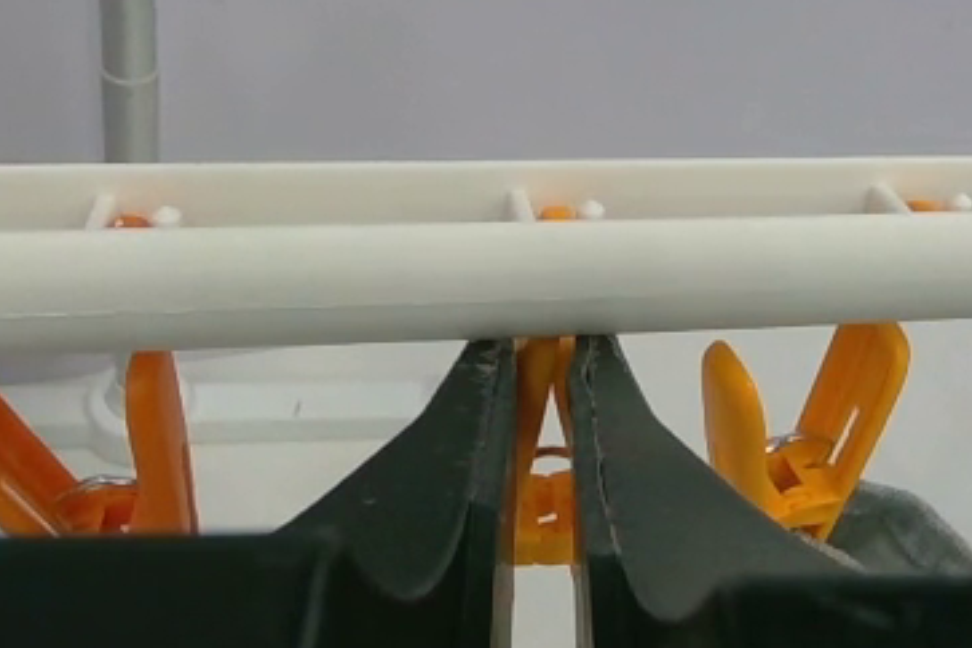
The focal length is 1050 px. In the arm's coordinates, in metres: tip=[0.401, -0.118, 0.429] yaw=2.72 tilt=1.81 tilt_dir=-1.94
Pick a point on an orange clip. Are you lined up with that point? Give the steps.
Orange clip: pixel (804, 477)
Where the gripper would land if lowered vertically: (542, 358)
Offset right in the image ~ 0.047 m
Offset up in the image ~ 0.003 m
Image right, in the arm's axes = (cos(yaw), sin(yaw)) = (cos(2.72), sin(2.72)) = (-0.912, 0.409)
Image up, in the arm's axes = (-sin(yaw), cos(yaw)) = (-0.409, -0.912)
Move = offset right * image right + offset up * image up = 0.047 * (-0.912, 0.409) + 0.003 * (-0.409, -0.912) = (-0.044, 0.016) m
Target = tip + move = (0.401, -0.118) + (-0.044, 0.016) = (0.357, -0.102) m
Length of the move = sqrt((-0.044)**2 + 0.016**2) = 0.047 m
Lined up (within 0.02 m)? 0.047 >= 0.02, so no
